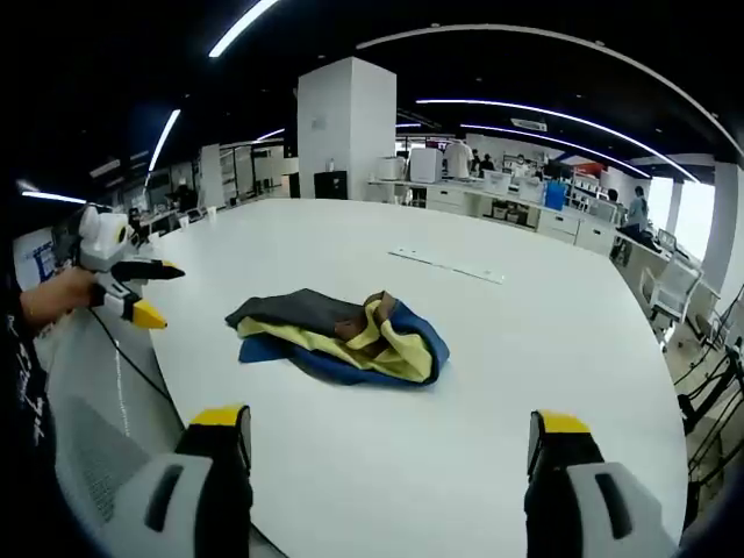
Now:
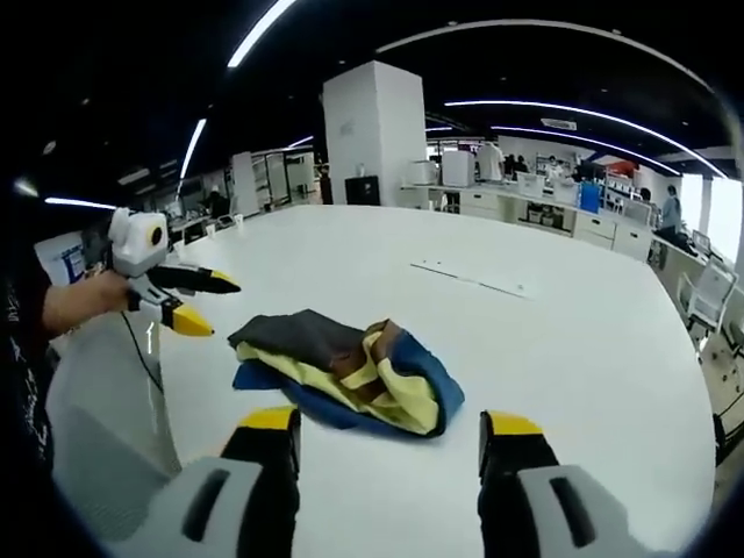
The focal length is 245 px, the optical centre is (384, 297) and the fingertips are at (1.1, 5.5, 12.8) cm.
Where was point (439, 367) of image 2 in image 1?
[429, 328]
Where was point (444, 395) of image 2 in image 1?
[436, 349]
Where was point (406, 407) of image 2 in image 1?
[407, 358]
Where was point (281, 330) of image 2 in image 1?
[284, 305]
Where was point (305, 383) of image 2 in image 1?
[313, 348]
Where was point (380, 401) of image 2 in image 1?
[382, 357]
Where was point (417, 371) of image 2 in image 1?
[413, 330]
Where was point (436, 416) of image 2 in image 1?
[430, 366]
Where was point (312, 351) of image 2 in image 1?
[315, 321]
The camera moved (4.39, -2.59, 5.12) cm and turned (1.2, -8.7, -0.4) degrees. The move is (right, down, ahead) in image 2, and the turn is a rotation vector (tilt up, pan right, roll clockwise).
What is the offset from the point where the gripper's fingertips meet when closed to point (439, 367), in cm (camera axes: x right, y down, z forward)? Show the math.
Same point in image 1: (429, 328)
Lens distortion: too large to triangulate
Depth by eye ≈ 22.9 cm
Right of the camera ≈ 5.3 cm
Down from the camera ≈ 6.9 cm
Offset = (right, down, depth) - fingertips = (5.3, 6.9, 22.9) - (1.1, 5.5, 12.8) = (4.2, 1.4, 10.1) cm
Is that point where the fingertips would close? no
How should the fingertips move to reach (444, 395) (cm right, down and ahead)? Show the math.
Same point in image 1: (436, 349)
Lens distortion: too large to triangulate
Depth by eye ≈ 20.8 cm
Right of the camera ≈ 5.5 cm
Down from the camera ≈ 9.0 cm
Offset = (right, down, depth) - fingertips = (5.5, 9.0, 20.8) - (1.1, 5.5, 12.8) = (4.4, 3.5, 8.0) cm
Is that point where the fingertips would close? no
